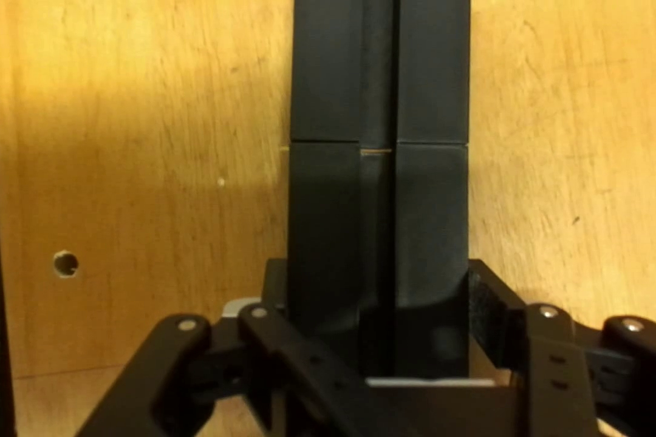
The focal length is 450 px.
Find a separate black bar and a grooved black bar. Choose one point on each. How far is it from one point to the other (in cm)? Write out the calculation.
Separate black bar: pixel (432, 244), depth ≈ 14.0 cm
Grooved black bar: pixel (432, 117), depth ≈ 14.2 cm
Gap in the image plane ≈ 4.1 cm
Depth gap = 14.2 − 14.0 = 0.2 cm
Total distance = √(gap in the image plane² + depth gap²) = √(4.1² + 0.2²) = 4.1 cm
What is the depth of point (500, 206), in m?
0.17
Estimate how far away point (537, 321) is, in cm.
11.7
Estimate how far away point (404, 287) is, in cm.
13.9
